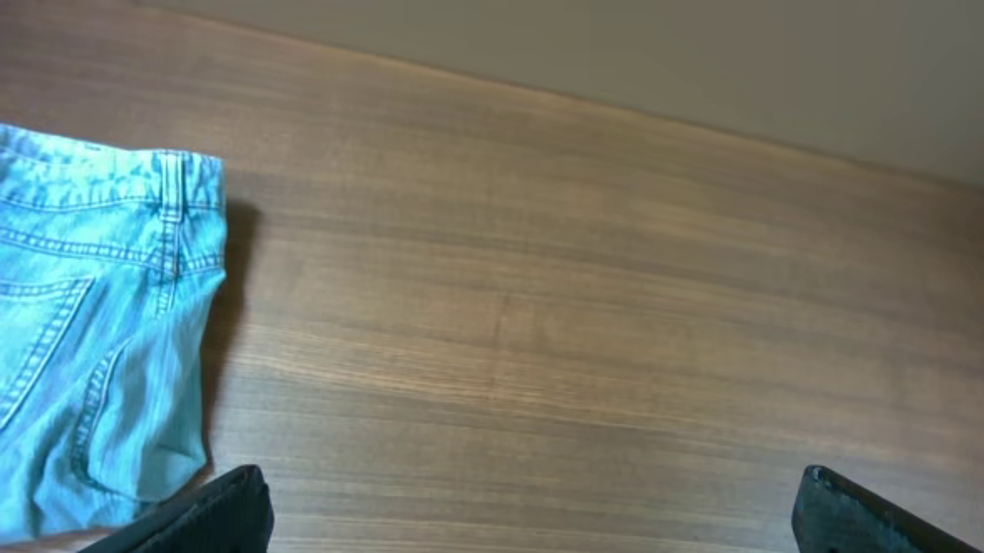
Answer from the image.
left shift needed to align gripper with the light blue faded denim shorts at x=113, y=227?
Yes.
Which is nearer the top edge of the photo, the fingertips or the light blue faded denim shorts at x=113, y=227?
The light blue faded denim shorts at x=113, y=227.
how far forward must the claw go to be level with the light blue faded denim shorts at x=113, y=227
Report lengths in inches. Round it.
11 inches.
